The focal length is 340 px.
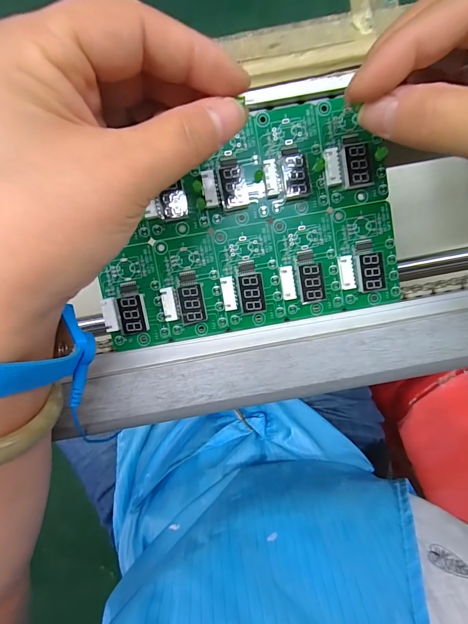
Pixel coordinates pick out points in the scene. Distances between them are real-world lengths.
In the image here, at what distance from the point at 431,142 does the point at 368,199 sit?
0.077 meters

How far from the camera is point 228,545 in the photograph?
0.605 feet

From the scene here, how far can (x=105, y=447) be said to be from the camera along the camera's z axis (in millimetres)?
406

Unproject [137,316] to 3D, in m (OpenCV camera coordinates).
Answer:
(-0.058, 0.003, 0.202)

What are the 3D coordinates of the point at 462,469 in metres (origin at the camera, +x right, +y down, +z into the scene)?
(0.384, 0.265, 0.565)

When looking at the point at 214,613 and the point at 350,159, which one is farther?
the point at 350,159

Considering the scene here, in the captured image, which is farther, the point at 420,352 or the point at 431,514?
the point at 431,514

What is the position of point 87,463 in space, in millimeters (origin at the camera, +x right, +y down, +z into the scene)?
(-182, 187, 416)

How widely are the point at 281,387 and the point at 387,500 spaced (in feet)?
0.351

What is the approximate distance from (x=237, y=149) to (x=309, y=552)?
23.3 cm

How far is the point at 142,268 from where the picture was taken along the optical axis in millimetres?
206

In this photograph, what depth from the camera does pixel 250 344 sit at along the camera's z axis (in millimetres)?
204

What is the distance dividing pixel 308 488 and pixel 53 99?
25.7cm

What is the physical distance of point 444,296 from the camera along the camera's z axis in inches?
8.40

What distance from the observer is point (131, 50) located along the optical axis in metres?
0.108

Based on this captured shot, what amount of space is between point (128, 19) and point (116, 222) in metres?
0.061

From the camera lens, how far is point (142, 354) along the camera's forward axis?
0.203 m

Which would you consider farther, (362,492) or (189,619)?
(362,492)

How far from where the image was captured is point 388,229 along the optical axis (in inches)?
8.10

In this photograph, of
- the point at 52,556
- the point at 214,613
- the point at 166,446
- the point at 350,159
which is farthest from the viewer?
the point at 52,556

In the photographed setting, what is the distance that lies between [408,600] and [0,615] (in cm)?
21.7

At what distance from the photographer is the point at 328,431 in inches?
13.81

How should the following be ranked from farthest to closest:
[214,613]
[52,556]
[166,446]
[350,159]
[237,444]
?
1. [52,556]
2. [166,446]
3. [237,444]
4. [350,159]
5. [214,613]
